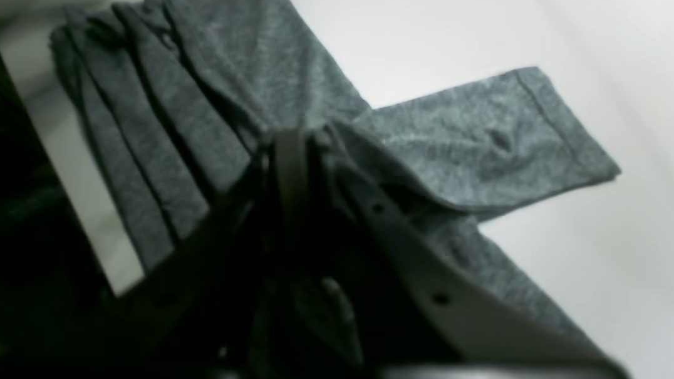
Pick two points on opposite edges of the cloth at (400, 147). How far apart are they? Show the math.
Real size ≈ 37.9 cm
Endpoints: (68, 91), (602, 181)
Apparent size = √((602 - 68)² + (181 - 91)²) = 542 px
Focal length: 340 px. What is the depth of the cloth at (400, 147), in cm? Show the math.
Distance = focal length · real size / apparent size = 340 · 37.9 / 542 = 23.8 cm
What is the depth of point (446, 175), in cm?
23.1
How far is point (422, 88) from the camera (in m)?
0.261
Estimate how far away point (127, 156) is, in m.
0.215
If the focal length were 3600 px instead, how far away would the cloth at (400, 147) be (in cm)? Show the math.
Distance = focal length · real size / apparent size = 3600 · 37.9 / 542 = 251.7 cm
